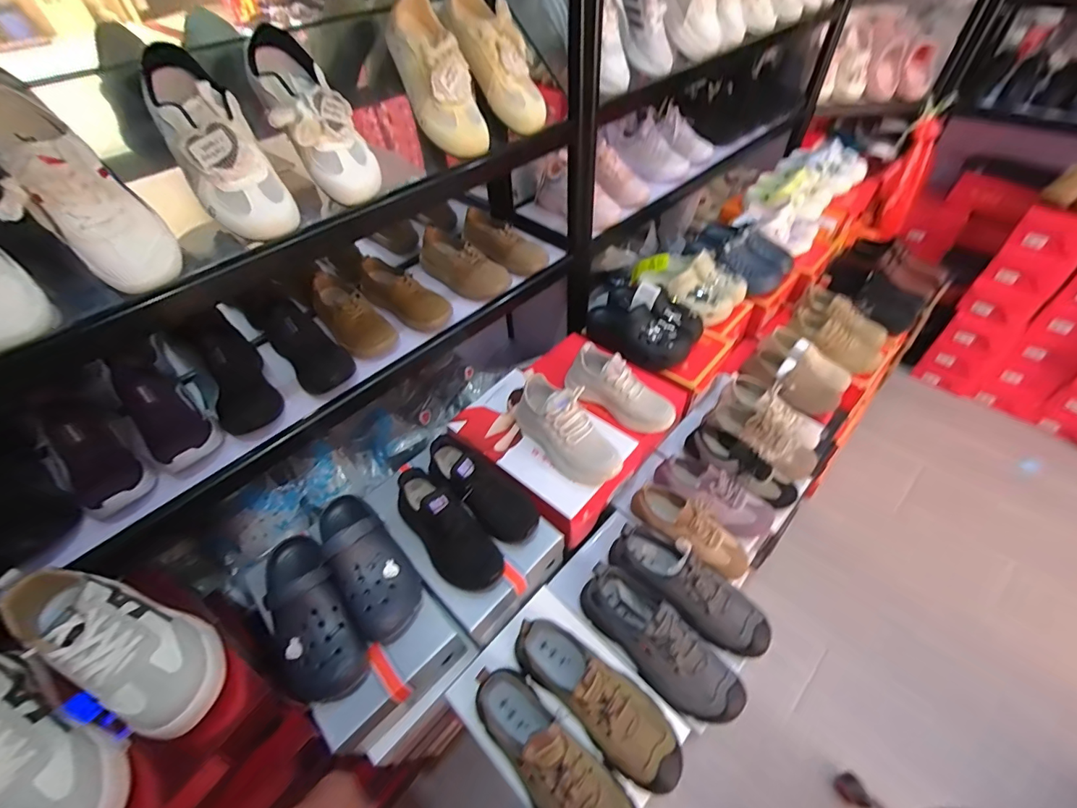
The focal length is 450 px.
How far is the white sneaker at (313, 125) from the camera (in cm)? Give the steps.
Edge pixels: (251, 36), (373, 198)
Actual size parallel to the image plane ≈ 26.5 cm
Size in pixels = √((373 − 251)² + (198 − 36)²) = 203 px
Depth = focal length × actual size / size in pixels = 450 × 26.5 / 203 = 58.7 cm
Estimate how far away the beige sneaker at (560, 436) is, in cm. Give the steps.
Edge pixels: (522, 387), (611, 478)
Actual size parallel to the image plane ≈ 22.4 cm
Size in pixels = √((611 − 522)² + (478 − 387)²) = 127 px
Depth = focal length × actual size / size in pixels = 450 × 22.4 / 127 = 79.4 cm
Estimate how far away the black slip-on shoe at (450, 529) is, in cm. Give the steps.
Edge pixels: (402, 472), (488, 587)
Actual size parallel to the image plane ≈ 22.8 cm
Size in pixels = √((488 − 402)² + (587 − 472)²) = 144 px
Depth = focal length × actual size / size in pixels = 450 × 22.8 / 144 = 71.2 cm
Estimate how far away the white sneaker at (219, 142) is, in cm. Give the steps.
Edge pixels: (155, 42), (269, 241)
Actual size parallel to the image plane ≈ 27.5 cm
Size in pixels = √((269 − 155)² + (241 − 42)²) = 229 px
Depth = focal length × actual size / size in pixels = 450 × 27.5 / 229 = 54.0 cm
